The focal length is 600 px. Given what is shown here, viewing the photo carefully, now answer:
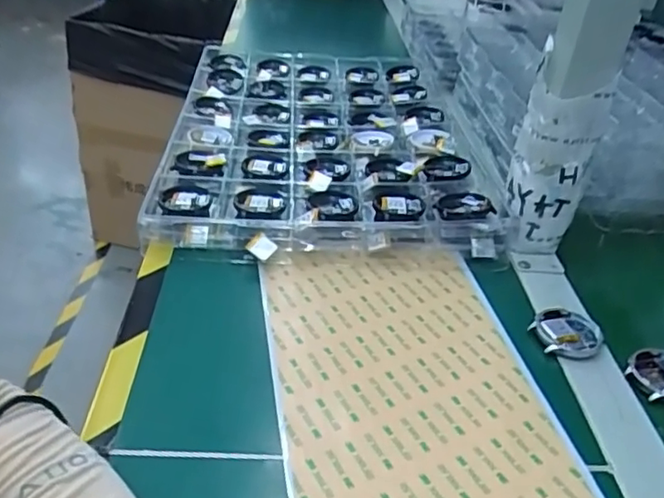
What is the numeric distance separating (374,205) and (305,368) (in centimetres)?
17.8

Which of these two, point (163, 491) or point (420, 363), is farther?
point (420, 363)

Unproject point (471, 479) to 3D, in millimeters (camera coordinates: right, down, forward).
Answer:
(77, 127, 336)

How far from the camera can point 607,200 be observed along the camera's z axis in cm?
56.1

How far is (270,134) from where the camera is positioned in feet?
2.076

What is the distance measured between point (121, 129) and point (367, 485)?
1370 mm

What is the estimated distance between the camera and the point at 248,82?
0.744m

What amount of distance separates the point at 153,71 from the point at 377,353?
1086 millimetres

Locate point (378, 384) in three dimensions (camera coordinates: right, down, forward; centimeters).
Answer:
(2.9, 8.6, 38.6)

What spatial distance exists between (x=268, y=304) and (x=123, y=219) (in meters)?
1.356

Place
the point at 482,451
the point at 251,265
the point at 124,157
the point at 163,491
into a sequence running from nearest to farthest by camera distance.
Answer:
the point at 163,491
the point at 482,451
the point at 251,265
the point at 124,157

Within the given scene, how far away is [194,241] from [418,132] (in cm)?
28.9

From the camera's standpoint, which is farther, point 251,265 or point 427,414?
point 251,265

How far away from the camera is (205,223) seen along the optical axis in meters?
0.475

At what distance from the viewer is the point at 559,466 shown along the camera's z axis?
1.137 feet

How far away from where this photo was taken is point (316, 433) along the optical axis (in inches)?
13.87

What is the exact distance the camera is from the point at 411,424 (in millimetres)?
364

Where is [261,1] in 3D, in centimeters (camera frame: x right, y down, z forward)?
(-15.3, -53.5, 129.9)

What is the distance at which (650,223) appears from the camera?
57.1 centimetres

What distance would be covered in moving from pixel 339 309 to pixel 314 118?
31.3 cm

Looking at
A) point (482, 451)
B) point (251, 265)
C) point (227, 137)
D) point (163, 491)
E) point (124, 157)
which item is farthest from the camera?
point (124, 157)

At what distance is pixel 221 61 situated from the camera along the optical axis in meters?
0.771
